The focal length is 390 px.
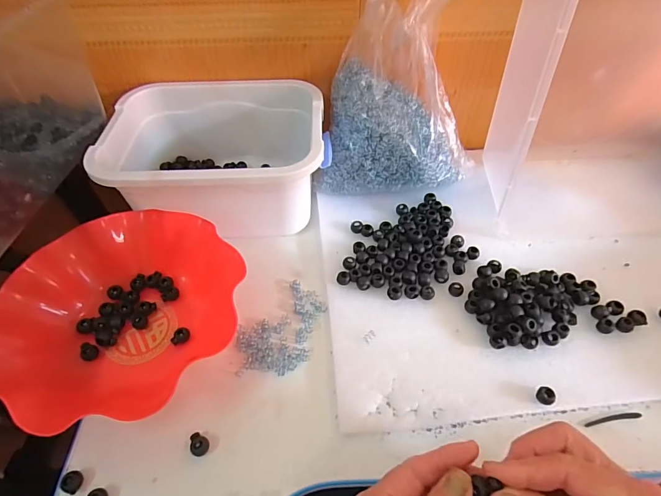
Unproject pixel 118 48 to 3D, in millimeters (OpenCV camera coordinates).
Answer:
(-261, -245, 473)

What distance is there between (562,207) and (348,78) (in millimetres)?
326

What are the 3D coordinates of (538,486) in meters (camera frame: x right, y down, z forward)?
(0.127, 0.145, 0.234)

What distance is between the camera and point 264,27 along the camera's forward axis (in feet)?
1.505

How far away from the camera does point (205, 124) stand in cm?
53.5

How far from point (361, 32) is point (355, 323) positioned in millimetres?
334

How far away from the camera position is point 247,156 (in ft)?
1.872

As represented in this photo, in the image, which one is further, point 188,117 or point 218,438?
point 188,117

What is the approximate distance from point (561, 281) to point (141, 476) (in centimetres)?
45.2

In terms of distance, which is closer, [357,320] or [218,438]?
[218,438]

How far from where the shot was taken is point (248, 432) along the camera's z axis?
1.139 ft

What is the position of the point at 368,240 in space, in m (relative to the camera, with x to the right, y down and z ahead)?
(0.046, -0.009, 0.463)

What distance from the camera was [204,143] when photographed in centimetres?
55.7

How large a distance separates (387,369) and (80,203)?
18.07 inches

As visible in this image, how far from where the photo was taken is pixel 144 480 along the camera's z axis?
0.324 metres

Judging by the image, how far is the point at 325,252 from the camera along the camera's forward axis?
18.30 inches

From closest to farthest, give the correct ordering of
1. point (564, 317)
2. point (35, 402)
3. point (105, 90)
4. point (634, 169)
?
point (35, 402)
point (564, 317)
point (105, 90)
point (634, 169)

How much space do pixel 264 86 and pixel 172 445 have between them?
414 millimetres

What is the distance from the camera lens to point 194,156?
57.0 cm

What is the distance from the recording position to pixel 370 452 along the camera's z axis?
1.111 ft

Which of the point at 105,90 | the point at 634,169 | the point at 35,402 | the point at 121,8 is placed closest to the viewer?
the point at 35,402

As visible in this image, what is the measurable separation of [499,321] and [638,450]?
0.493ft
